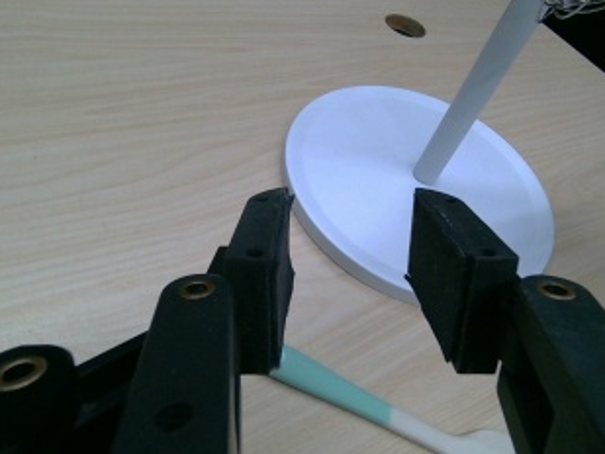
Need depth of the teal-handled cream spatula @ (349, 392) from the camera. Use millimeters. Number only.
210
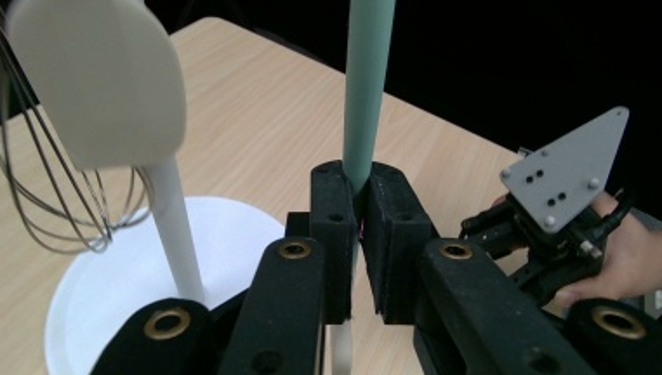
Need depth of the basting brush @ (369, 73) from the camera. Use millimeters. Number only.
85
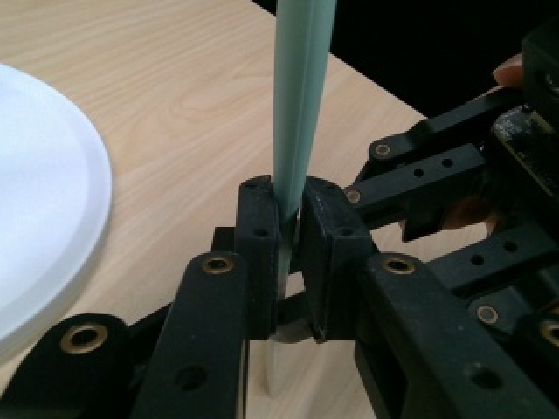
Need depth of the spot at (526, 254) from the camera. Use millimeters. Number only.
112
